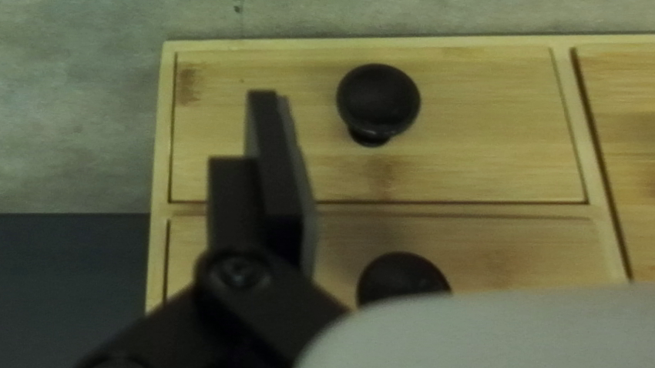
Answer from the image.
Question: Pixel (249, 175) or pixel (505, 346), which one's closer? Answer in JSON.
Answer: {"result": "pixel (505, 346)"}

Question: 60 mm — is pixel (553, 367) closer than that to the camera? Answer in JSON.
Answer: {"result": false}

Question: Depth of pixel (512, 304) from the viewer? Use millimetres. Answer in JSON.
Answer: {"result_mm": 86}

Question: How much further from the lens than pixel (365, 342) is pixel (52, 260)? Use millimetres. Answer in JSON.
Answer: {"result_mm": 449}

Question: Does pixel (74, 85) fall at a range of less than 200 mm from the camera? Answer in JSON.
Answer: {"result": false}

